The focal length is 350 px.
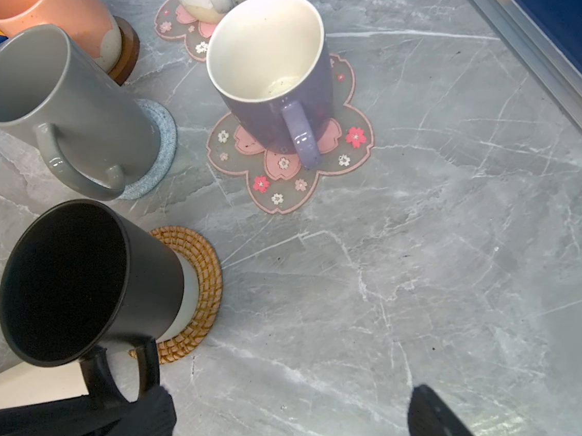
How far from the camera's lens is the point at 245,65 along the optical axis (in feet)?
0.944

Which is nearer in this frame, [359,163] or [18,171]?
[359,163]

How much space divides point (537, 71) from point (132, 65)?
401 millimetres

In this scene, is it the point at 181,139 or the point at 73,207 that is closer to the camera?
the point at 73,207

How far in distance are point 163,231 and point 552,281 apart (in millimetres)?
304

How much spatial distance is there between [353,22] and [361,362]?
29.1 cm

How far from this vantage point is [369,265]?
26.9 centimetres

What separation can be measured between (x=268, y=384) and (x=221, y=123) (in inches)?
8.79

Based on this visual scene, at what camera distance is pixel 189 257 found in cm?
30.1

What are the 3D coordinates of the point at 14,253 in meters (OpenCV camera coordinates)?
(-0.170, 0.020, 0.213)

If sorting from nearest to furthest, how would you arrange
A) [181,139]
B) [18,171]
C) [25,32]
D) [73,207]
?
[73,207] < [25,32] < [181,139] < [18,171]

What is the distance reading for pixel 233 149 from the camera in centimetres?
32.8

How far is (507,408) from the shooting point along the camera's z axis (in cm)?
22.5

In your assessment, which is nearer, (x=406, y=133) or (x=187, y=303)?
(x=187, y=303)

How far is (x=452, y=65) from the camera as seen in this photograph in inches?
11.79

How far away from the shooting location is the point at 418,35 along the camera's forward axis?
0.316m

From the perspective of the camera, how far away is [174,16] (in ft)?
1.301

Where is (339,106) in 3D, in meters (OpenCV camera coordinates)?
(0.044, -0.095, 0.313)

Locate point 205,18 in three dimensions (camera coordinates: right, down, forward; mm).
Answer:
(-91, -199, 363)

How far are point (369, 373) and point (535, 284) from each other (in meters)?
0.127

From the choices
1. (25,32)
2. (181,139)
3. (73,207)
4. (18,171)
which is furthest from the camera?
(18,171)

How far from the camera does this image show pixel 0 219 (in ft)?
1.226

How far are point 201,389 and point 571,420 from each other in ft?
0.809
